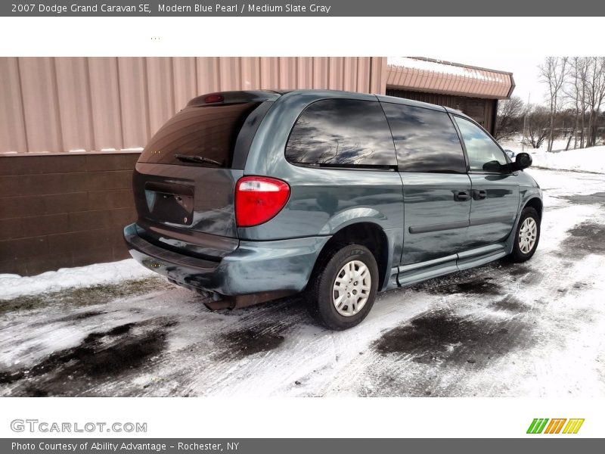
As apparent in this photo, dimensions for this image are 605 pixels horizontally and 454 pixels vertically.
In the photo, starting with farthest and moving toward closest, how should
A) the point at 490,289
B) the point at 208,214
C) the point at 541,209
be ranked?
1. the point at 541,209
2. the point at 490,289
3. the point at 208,214

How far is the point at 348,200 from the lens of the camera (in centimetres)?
334

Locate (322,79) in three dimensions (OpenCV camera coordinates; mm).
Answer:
(326, -2390, 7383)

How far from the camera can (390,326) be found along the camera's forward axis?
3.73 metres

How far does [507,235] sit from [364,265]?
2.45 m

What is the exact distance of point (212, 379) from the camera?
2898mm

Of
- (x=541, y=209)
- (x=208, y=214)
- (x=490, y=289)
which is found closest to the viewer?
(x=208, y=214)

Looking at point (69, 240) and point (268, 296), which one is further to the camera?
point (69, 240)

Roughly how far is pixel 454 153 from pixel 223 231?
8.17 feet

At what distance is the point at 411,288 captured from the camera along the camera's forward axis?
4.72 metres

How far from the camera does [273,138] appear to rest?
302 cm

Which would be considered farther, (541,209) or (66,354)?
(541,209)

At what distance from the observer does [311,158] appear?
10.5 feet

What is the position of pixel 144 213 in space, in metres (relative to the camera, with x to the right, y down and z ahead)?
(-1.28, -0.11, 3.68)

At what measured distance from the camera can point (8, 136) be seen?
4730 mm

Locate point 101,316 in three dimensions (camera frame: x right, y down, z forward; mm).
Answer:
(-1750, 781, 3959)

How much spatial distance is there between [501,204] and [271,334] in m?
2.90

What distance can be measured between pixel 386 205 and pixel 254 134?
125 cm

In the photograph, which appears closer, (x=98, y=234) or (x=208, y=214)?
(x=208, y=214)

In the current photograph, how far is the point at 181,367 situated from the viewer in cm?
304

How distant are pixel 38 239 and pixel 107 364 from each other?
259 centimetres

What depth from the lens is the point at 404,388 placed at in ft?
9.18

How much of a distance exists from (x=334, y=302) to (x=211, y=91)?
377 cm
